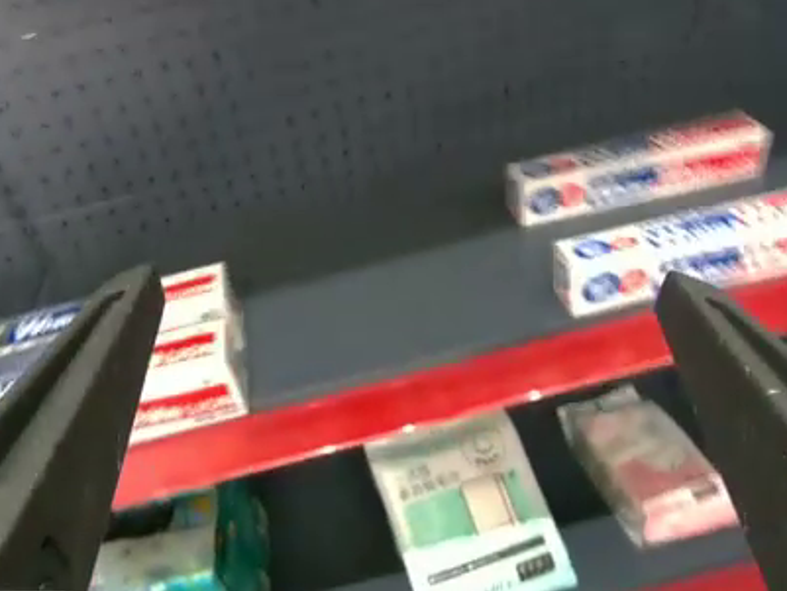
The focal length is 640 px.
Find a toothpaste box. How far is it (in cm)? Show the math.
Position in the image: (701, 154)
Edge pixels: (508, 196), (769, 139)
Size in pixels = √((769 − 508)² + (196 − 139)²) = 267 px
Real size ≈ 21.4 cm
Distance = focal length × real size ÷ size in pixels = 640 × 21.4 ÷ 267 = 51.3 cm
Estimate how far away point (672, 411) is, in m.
0.867
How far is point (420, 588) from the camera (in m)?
0.678
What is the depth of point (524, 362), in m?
0.432
